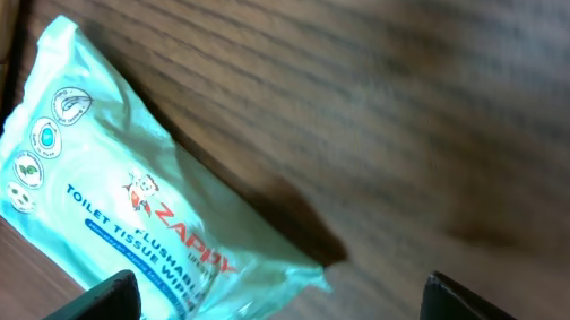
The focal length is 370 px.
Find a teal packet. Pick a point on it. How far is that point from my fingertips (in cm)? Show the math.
Where the fingertips would meet: pixel (277, 292), depth ≈ 9.5 cm
Teal packet: pixel (104, 193), depth ≈ 12.0 cm
Ahead = object depth - fingertip depth = 12.0 - 9.5 = 2.5 cm
Right of the fingertips ≈ -5.7 cm
Down from the fingertips ≈ -2.3 cm
Straight-line distance = sqrt(ahead^2 + right^2 + down^2) = sqrt(2.5^2 + (-5.7)^2 + (-2.3)^2) = 6.6 cm
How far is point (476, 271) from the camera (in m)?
0.111
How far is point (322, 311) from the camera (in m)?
0.132
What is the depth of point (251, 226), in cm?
12.3
